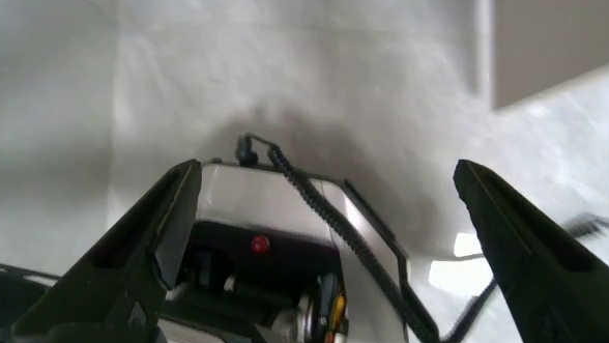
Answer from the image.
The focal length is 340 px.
camera depth of point x=492, y=69 (cm):
57.9
depth of point x=443, y=80 (cm):
60.4
point x=280, y=88 distance to camera (cm):
70.9
point x=542, y=129 camera depth (cm):
56.7
lens-to-point x=276, y=124 distance (cm):
71.7
